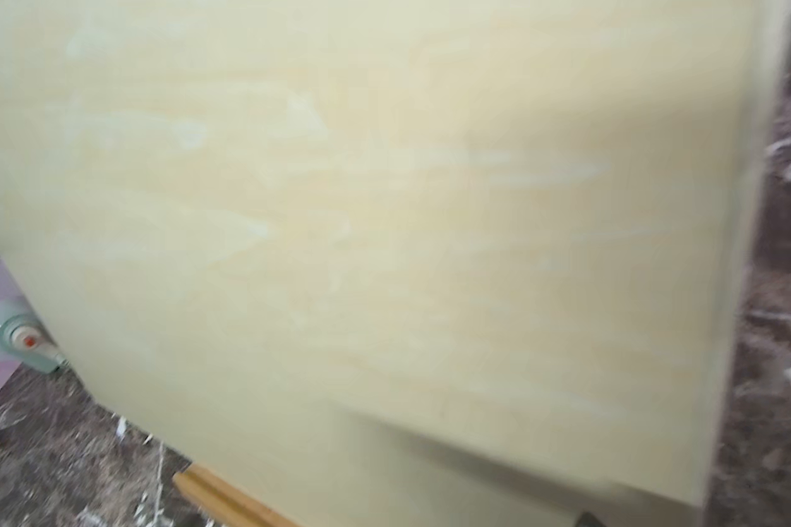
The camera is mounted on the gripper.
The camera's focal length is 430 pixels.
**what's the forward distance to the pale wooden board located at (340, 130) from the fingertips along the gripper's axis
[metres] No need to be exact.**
Around 0.04 metres forward.

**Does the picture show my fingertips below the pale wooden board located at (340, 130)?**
Yes.

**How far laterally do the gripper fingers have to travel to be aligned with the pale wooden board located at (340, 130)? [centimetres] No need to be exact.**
It's 1 centimetre to the left.

